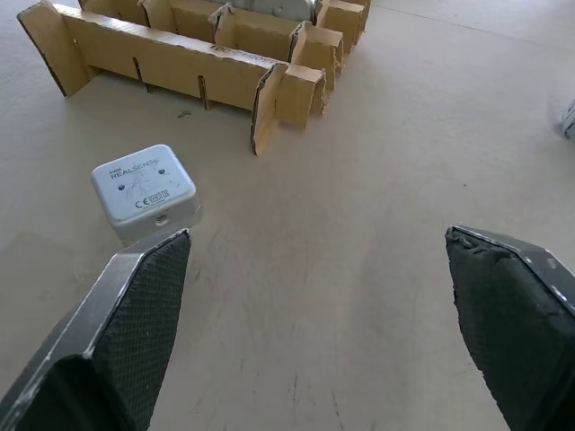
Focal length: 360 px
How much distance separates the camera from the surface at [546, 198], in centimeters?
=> Around 20 cm
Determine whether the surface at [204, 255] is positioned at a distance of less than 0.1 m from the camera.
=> No
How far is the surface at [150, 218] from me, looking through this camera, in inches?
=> Around 6 in
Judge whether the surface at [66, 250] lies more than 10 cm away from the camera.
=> Yes
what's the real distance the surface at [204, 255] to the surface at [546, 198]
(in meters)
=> Around 0.19 m
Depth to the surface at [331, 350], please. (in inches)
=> Around 6 in
